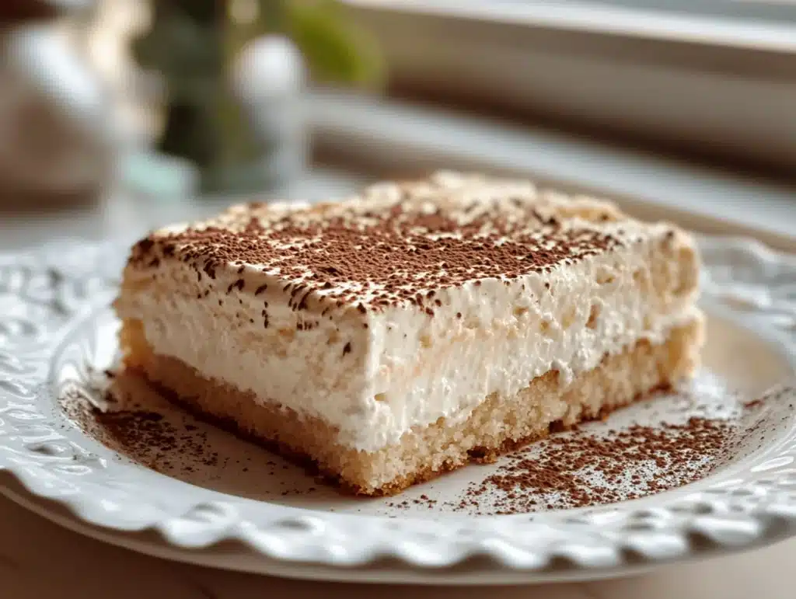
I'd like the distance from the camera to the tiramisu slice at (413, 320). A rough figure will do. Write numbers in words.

thirty centimetres

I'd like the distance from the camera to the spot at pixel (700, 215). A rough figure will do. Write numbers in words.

forty-four centimetres

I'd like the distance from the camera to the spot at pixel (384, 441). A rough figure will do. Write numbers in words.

thirty centimetres

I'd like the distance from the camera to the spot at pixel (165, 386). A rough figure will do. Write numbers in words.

thirty-five centimetres

